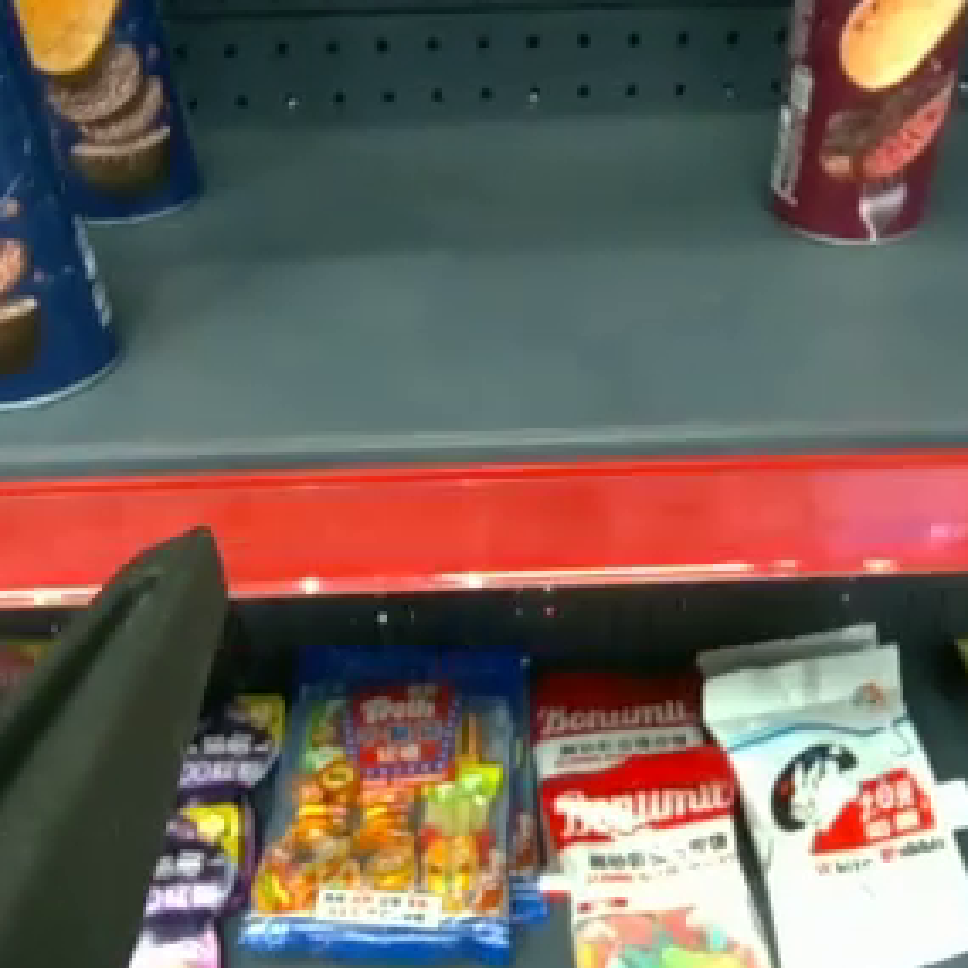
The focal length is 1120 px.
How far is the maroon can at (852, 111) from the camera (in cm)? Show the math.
Real size ≈ 6.4 cm
Opposite edges: (784, 103), (943, 123)
Size in the image = √((943 - 784)² + (123 - 103)²) = 160 px
Distance from the camera = focal length × real size / size in the image = 1120 × 6.4 / 160 = 44.8 cm
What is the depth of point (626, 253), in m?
0.465
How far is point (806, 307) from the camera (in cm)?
42.7
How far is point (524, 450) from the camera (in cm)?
36.2
